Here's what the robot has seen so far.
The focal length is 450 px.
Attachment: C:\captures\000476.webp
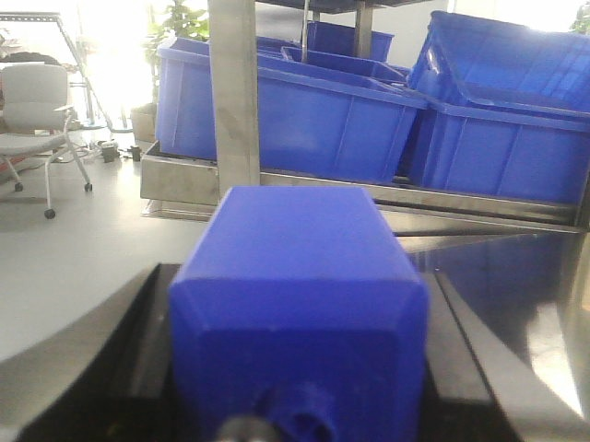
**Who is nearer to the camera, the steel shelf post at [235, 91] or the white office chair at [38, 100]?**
steel shelf post

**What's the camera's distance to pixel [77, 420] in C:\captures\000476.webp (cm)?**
6.6

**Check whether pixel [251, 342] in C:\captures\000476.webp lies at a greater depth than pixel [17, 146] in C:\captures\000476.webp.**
no

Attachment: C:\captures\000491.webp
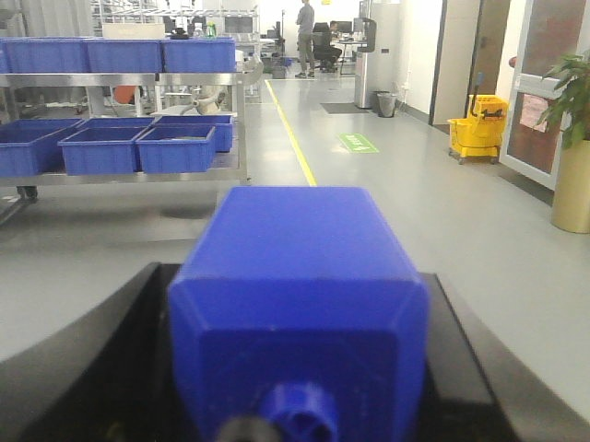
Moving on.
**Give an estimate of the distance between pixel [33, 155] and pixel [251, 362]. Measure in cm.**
210.3

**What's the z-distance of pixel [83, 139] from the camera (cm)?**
213.9

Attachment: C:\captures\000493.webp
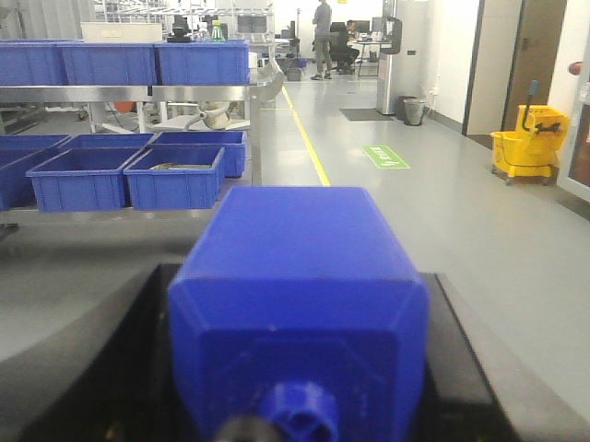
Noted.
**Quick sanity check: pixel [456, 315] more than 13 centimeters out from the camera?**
no

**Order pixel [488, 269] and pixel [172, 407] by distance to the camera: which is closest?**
pixel [172, 407]

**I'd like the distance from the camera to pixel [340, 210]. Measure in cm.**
10.9

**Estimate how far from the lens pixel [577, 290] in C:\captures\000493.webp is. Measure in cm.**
206.8

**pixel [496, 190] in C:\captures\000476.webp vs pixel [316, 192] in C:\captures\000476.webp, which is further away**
pixel [496, 190] in C:\captures\000476.webp

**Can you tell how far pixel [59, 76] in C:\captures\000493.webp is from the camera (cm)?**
163.1

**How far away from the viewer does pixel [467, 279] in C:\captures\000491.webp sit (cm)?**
215.5

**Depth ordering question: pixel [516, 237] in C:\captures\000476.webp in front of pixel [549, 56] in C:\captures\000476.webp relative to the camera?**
yes

